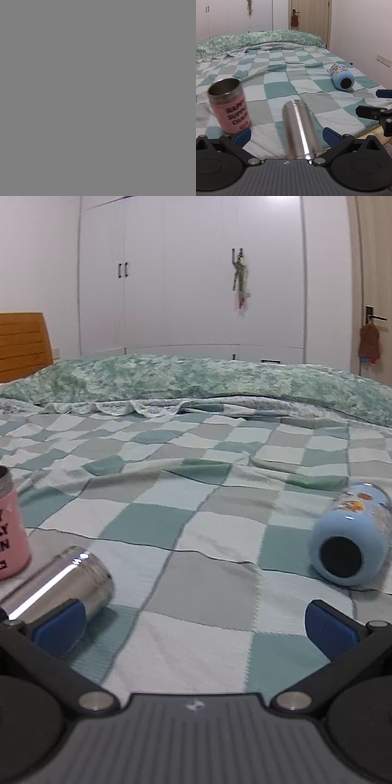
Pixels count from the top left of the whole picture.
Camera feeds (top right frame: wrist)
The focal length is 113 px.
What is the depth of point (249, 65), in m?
0.616
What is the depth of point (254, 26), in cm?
171.9
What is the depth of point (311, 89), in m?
0.399
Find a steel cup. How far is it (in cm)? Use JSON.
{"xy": [300, 129], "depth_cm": 18.9}
